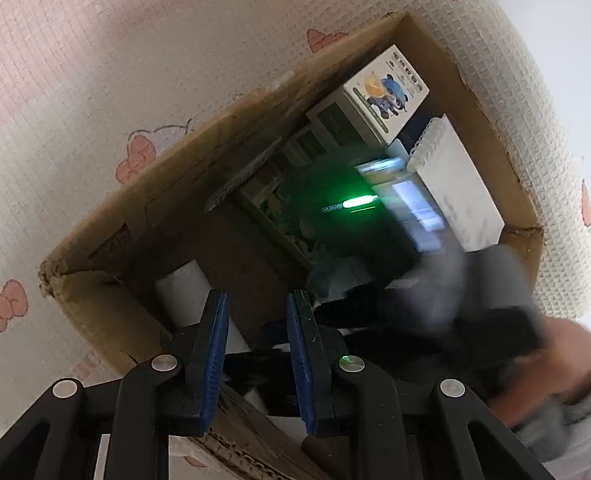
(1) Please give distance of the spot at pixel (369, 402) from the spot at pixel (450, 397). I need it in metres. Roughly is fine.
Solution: 0.02m
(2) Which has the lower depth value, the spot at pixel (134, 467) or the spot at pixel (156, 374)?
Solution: the spot at pixel (134, 467)
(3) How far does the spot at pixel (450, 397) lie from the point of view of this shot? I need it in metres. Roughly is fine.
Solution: 0.07m
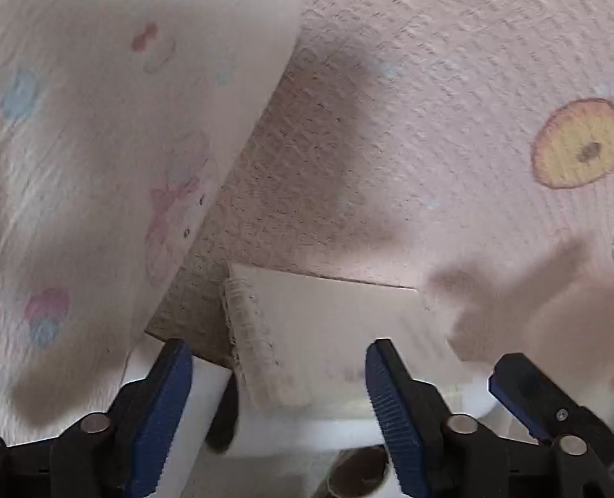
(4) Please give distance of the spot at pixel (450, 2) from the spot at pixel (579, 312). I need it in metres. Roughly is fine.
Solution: 0.37m
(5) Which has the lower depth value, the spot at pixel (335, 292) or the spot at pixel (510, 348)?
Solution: the spot at pixel (335, 292)
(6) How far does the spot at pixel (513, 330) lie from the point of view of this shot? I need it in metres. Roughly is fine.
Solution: 0.32m
